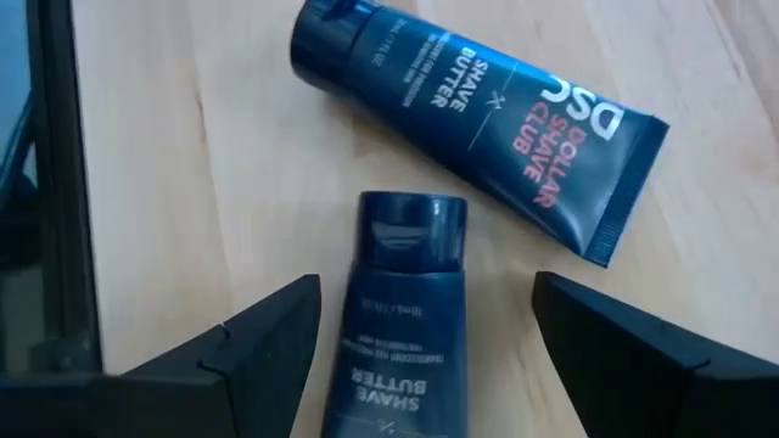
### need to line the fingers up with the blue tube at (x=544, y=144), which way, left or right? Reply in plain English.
I'd say right.

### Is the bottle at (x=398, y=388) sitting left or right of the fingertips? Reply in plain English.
Left, I think.

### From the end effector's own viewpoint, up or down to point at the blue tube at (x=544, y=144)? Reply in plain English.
It has to go up to point at the blue tube at (x=544, y=144).

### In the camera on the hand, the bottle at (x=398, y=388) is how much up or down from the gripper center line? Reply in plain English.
Shift 1.1 centimetres down to line up.

